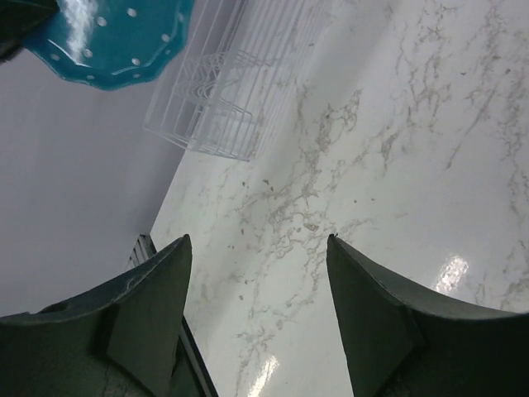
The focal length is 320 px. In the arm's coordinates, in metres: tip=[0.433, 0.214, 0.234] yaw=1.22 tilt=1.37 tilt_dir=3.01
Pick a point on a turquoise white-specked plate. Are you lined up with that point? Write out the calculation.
Turquoise white-specked plate: at (105, 45)
Going straight down, the gripper lands at: (441, 288)
Offset right in the picture ≈ -0.193 m
Offset up in the picture ≈ 0.254 m
Picture right, in the arm's axes = (cos(yaw), sin(yaw)) = (cos(1.22), sin(1.22)) = (0.344, 0.939)
Picture up, in the arm's axes = (-sin(yaw), cos(yaw)) = (-0.939, 0.344)
Move = offset right * picture right + offset up * picture up = -0.193 * (0.344, 0.939) + 0.254 * (-0.939, 0.344) = (-0.305, -0.094) m
Goal = tip + move = (0.433, 0.214) + (-0.305, -0.094) = (0.128, 0.120) m
Length of the move = sqrt((-0.305)^2 + (-0.094)^2) = 0.319 m
Lined up (within 0.02 m)? 0.319 >= 0.02, so no
